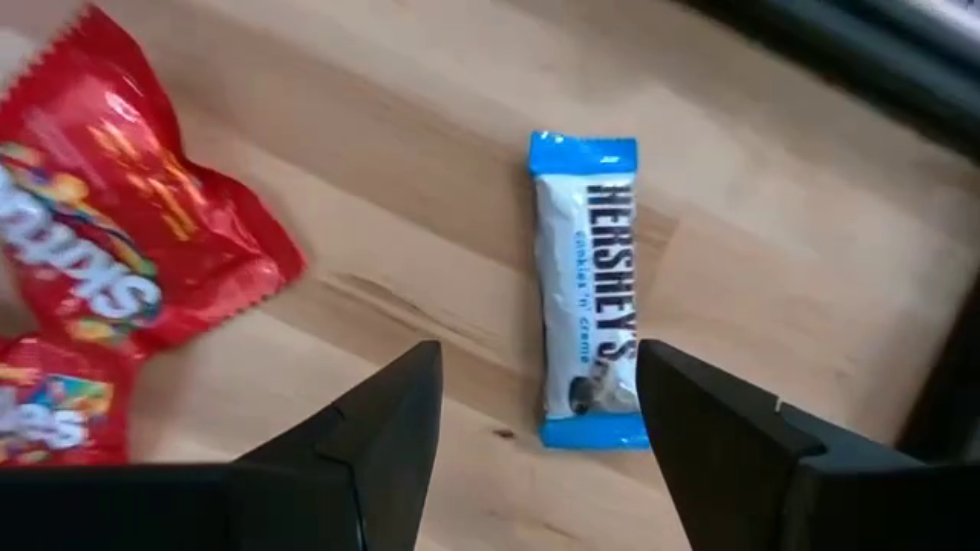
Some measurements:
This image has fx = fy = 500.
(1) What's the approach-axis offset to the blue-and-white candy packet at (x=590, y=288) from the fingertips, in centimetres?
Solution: 3.9
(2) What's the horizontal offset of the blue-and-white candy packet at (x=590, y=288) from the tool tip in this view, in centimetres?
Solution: right 1.6
